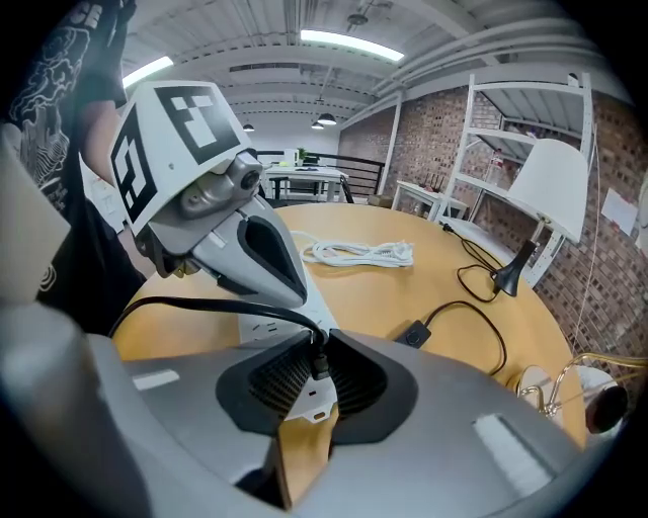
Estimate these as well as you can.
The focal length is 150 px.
The depth of the point at <225, 162> is 81 millimeters.
A straight line from the strip at <264, 325> to the black plug at <318, 365> would be 65 millimeters long.
The distance between the lens and the point at <201, 333> is 135 millimeters.
Relative to the camera, the strip at <264, 325> sits at a depth of 135 millimeters.
The camera sees the point at <240, 188> at a depth of 103 millimeters.
